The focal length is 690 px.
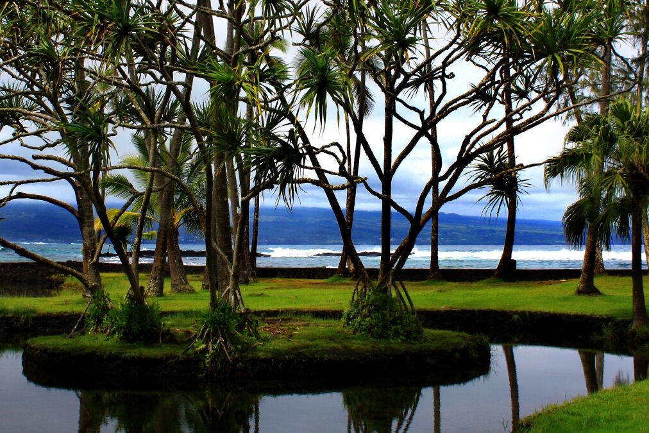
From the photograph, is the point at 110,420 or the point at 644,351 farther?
the point at 644,351

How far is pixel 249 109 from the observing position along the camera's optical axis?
35.2 ft

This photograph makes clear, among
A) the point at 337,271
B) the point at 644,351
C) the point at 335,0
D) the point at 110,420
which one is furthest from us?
the point at 337,271

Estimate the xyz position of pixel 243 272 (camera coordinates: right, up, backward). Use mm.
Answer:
(-2773, -1907, -23516)

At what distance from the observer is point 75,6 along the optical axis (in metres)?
8.70

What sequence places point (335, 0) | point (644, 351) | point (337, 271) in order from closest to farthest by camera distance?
point (335, 0) → point (644, 351) → point (337, 271)

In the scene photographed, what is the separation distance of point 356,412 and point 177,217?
17.7 m

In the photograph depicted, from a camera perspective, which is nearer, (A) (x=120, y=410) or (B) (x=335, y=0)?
(A) (x=120, y=410)

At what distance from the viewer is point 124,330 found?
11266 millimetres

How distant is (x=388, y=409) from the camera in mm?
8734

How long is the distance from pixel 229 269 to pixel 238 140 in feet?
7.92

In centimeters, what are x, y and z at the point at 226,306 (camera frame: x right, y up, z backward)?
(-150, -137, -1047)

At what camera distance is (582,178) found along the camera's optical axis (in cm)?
1419

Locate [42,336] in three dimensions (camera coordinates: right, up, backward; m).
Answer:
(-5.25, -2.23, -12.78)

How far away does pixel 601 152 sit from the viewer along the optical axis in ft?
41.3

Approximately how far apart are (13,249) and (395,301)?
632 centimetres

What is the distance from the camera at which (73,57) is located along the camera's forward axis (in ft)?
33.1

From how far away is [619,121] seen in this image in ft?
42.3

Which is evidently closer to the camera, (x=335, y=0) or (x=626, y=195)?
(x=335, y=0)

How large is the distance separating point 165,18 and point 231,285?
162 inches

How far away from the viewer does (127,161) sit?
25500 mm

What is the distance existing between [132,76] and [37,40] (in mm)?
3114

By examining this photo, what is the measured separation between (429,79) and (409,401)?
5111mm
